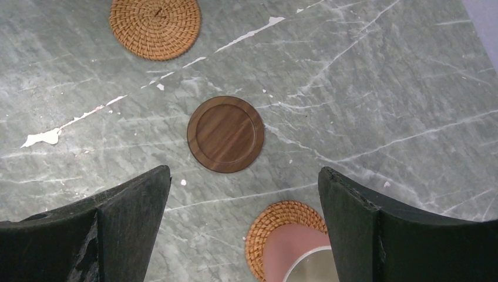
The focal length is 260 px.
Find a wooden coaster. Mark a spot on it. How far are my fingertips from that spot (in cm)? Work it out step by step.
Where the fingertips would meet: at (243, 172), depth ≈ 14.9 cm
Wooden coaster: at (225, 130), depth ≈ 29.8 cm
Forward = object depth - fingertip depth = 29.8 - 14.9 = 14.9 cm
Right of the fingertips ≈ -2.7 cm
Down from the fingertips ≈ -2.9 cm
Total distance = √(forward² + right² + down²) = √(14.9² + (-2.7)² + (-2.9)²) = 15.4 cm
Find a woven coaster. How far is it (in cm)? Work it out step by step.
Pixel: (154, 24)
Edge pixels: (112, 30), (199, 30)
Apparent size = 199 - 112 = 87 px
Real size ≈ 9.5 cm
Depth = focal length × real size / apparent size = 260 × 9.5 / 87 = 28.4 cm
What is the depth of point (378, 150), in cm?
34.3
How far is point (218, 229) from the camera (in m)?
0.297
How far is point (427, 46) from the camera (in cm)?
36.6
